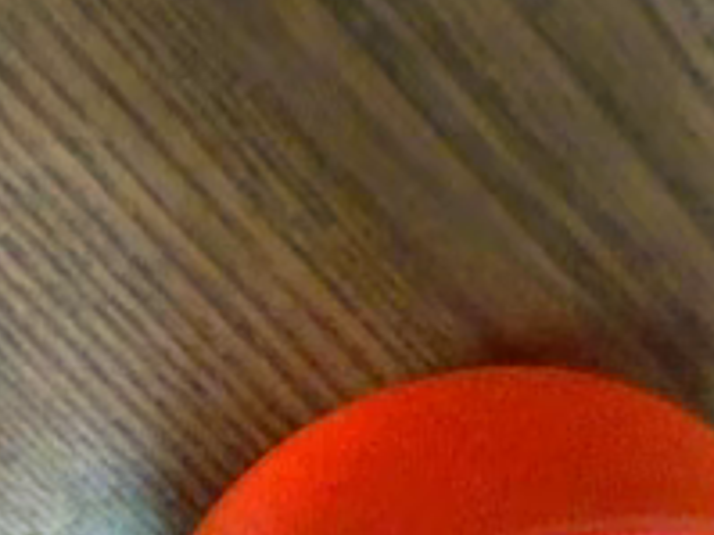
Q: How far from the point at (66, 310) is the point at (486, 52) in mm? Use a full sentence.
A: The direct distance between the point at (486, 52) and the point at (66, 310) works out to 43 mm.
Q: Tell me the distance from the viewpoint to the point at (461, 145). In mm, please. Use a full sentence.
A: By my estimate, the point at (461, 145) is 103 mm from the camera.
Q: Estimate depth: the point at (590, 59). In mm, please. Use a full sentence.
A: The distance from the camera to the point at (590, 59) is 103 mm.
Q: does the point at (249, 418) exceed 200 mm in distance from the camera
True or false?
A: False
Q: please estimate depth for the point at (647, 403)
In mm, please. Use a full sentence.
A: The point at (647, 403) has a depth from the camera of 105 mm.
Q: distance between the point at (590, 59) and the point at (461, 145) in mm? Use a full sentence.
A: The 3D distance between the point at (590, 59) and the point at (461, 145) comes to 13 mm.
